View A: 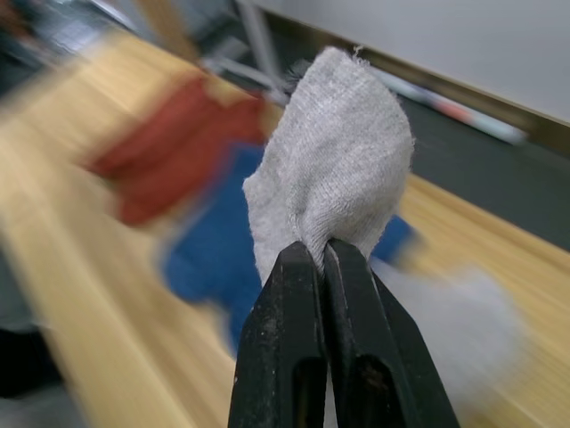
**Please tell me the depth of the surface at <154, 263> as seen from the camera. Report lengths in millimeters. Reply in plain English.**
The distance between the lens and the surface at <154, 263> is 306 mm.

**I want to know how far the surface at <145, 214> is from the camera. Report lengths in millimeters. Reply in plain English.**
The camera is separated from the surface at <145, 214> by 338 mm.

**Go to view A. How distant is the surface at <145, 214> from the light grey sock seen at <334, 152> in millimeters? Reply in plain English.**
The surface at <145, 214> lies at a distance from the light grey sock seen at <334, 152> of about 284 mm.

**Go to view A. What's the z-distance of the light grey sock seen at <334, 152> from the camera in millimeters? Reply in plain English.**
Measured from the camera, the light grey sock seen at <334, 152> is 97 mm away.

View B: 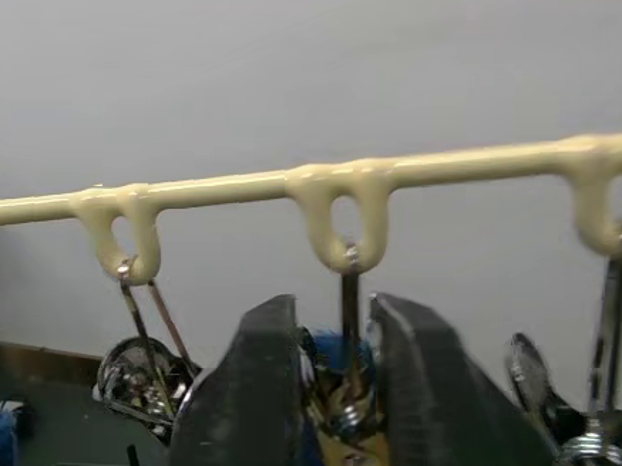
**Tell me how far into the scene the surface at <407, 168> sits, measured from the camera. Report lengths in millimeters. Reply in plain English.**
The z-distance from the camera to the surface at <407, 168> is 103 mm.

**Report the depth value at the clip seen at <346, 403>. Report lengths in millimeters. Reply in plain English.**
The clip seen at <346, 403> sits 97 mm from the camera.

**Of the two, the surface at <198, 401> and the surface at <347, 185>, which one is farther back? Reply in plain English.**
When the surface at <198, 401> and the surface at <347, 185> are compared by camera distance, the farther is the surface at <347, 185>.

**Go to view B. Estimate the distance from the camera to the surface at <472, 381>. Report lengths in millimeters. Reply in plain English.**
By my estimate, the surface at <472, 381> is 74 mm from the camera.

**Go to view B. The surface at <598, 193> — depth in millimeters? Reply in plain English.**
Relative to the camera, the surface at <598, 193> sits at a depth of 100 mm.

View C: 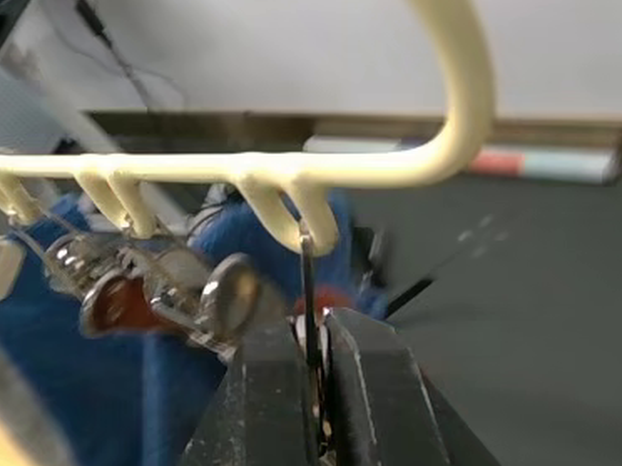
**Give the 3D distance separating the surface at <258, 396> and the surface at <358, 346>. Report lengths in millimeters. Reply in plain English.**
Straight-line distance, the surface at <258, 396> to the surface at <358, 346>: 16 mm.

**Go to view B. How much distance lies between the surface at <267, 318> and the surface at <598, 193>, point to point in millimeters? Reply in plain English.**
A straight line from the surface at <267, 318> to the surface at <598, 193> would be 62 mm long.

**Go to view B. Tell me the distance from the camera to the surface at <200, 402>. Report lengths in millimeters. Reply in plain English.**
The distance between the lens and the surface at <200, 402> is 68 mm.

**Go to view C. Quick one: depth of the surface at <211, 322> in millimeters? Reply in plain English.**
The z-distance from the camera to the surface at <211, 322> is 108 mm.

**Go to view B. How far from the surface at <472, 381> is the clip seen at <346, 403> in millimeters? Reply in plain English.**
Taking depth into account, the clip seen at <346, 403> and the surface at <472, 381> are 30 mm apart.

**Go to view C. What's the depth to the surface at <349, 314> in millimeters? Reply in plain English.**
Measured from the camera, the surface at <349, 314> is 92 mm away.

